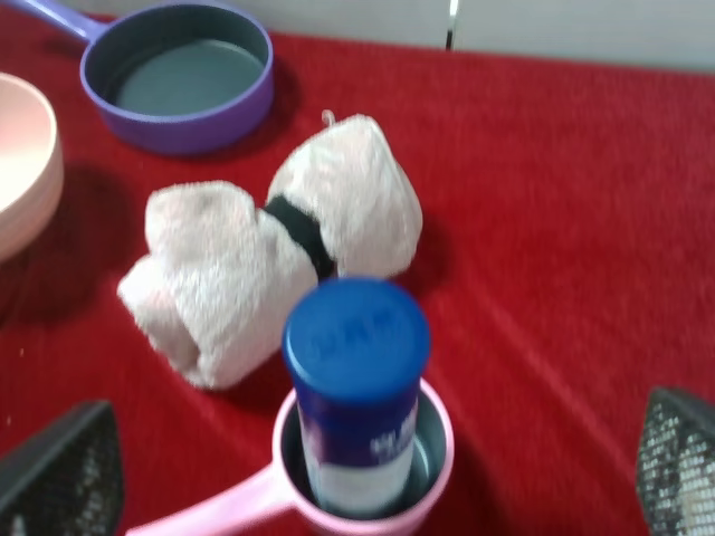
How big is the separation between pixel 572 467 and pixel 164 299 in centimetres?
23.3

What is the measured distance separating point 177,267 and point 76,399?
112mm

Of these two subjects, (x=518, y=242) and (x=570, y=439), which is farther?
(x=518, y=242)

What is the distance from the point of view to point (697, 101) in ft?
1.773

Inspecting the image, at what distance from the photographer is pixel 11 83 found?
43.6cm

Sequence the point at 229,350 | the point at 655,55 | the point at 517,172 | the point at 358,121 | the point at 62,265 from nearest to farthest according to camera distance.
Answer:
the point at 229,350, the point at 358,121, the point at 62,265, the point at 517,172, the point at 655,55

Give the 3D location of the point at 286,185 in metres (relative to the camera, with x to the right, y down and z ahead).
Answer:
(-0.042, -0.048, 0.392)

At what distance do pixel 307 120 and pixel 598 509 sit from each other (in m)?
0.334

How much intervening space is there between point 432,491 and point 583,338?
0.159 meters

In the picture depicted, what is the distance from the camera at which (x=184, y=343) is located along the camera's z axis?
1.187 feet

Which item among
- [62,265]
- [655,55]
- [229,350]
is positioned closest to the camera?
[229,350]

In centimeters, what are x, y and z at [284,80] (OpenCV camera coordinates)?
(-6.1, -15.1, 54.7)

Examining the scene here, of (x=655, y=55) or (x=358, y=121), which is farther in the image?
(x=655, y=55)

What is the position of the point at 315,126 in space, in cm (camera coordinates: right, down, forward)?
(-3.4, -10.8, 51.8)

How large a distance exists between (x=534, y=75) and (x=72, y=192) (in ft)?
1.199

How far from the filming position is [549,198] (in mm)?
480

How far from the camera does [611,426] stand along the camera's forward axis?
1.256ft

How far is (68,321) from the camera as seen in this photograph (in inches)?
16.39

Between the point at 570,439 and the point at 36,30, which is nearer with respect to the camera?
the point at 570,439

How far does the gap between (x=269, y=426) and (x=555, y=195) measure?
10.04 inches

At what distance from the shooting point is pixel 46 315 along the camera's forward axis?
41.8 cm

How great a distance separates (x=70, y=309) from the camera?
0.421 metres

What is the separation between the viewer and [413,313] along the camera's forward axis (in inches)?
8.86
